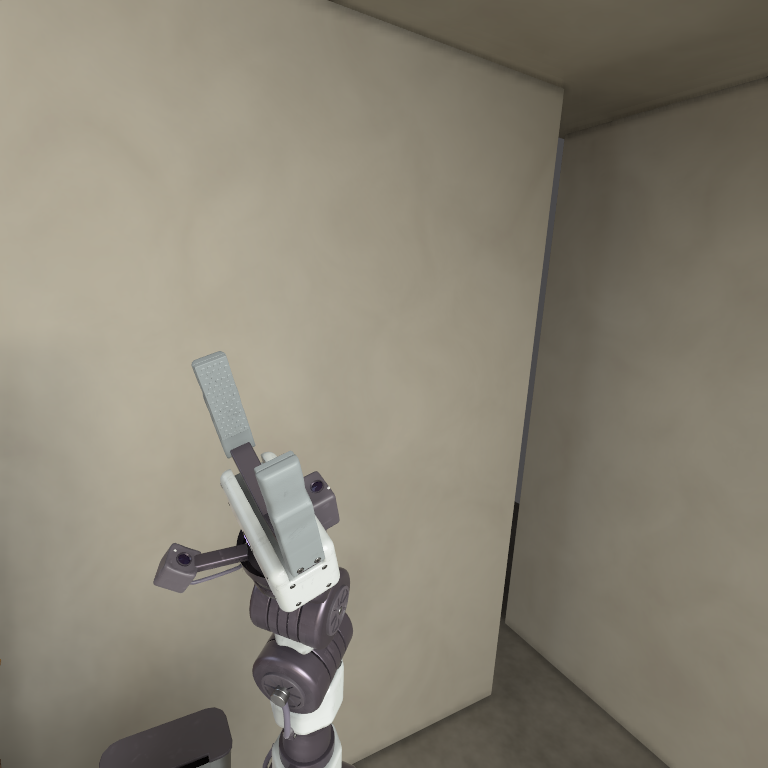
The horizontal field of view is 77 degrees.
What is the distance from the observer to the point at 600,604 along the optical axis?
2.25 meters

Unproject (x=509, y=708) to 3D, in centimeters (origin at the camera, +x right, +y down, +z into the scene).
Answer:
(58.7, 151.8, 224.2)

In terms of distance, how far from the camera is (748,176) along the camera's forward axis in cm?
164.6

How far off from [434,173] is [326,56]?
461mm

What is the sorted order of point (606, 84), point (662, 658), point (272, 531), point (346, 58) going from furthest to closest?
point (662, 658) > point (606, 84) > point (346, 58) > point (272, 531)

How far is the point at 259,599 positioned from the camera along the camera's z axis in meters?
0.41

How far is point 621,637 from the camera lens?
85.05 inches

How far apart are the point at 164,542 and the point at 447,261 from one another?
126.0 centimetres

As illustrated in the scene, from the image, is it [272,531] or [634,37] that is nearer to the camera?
[272,531]

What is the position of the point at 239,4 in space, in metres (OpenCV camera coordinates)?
(-0.361, -0.948, 1.197)

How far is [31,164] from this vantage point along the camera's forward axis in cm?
106.1

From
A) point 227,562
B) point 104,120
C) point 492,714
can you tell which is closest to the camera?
point 227,562

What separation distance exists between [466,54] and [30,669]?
219.4 centimetres

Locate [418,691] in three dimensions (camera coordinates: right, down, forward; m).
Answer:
(0.147, 1.313, 2.047)

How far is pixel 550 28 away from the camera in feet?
4.51

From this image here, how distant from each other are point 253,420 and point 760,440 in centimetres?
170.9

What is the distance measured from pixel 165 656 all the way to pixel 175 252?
1189 millimetres

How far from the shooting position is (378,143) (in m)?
1.45

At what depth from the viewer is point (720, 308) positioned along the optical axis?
1.74 m

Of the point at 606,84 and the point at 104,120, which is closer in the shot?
the point at 104,120

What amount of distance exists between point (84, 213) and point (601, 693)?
2.79 metres

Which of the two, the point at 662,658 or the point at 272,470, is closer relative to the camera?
the point at 272,470

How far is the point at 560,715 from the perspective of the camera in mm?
2221
